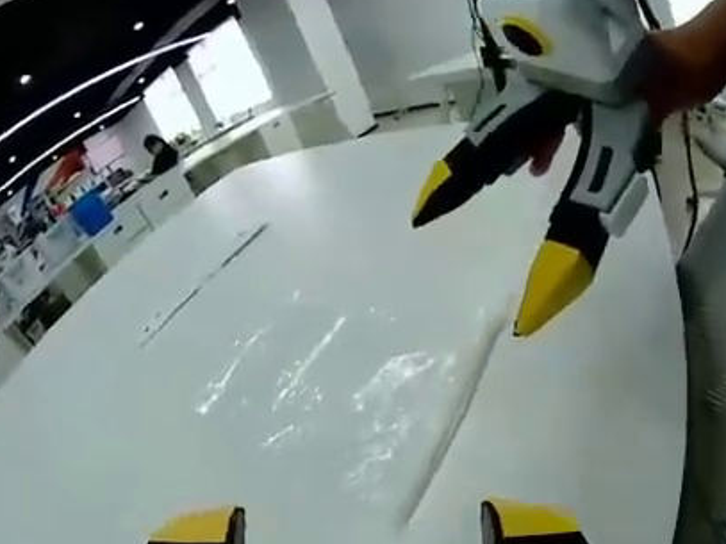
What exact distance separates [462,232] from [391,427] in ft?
0.795

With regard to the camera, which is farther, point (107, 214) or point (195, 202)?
point (107, 214)

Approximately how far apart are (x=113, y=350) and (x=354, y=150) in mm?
669

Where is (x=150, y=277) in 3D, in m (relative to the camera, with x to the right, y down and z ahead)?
(-0.420, -0.002, 0.662)

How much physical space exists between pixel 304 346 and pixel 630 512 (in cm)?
28.7

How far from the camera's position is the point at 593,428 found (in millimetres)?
178

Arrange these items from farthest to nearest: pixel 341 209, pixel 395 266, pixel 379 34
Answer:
pixel 379 34
pixel 341 209
pixel 395 266

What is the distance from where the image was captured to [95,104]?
5.009 meters

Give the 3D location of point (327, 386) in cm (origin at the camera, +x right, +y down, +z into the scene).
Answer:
(-2.8, 8.8, 28.1)

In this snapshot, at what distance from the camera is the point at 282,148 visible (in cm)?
326.5

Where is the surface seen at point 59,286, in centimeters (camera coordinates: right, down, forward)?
(-369.0, 1.0, 348.2)

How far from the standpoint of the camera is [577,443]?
0.176 m

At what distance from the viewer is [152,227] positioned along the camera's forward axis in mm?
2203

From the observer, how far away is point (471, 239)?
0.386m

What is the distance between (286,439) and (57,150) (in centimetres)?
745.5

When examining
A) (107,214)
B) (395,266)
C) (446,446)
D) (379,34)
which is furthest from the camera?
(379,34)

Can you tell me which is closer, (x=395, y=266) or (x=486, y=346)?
(x=486, y=346)

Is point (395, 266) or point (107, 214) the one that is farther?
point (107, 214)

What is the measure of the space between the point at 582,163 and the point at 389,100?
5063 mm

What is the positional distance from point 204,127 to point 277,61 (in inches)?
87.07

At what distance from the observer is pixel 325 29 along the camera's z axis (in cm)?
374.7

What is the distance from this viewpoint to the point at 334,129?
154.88 inches

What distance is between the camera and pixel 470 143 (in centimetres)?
21.3
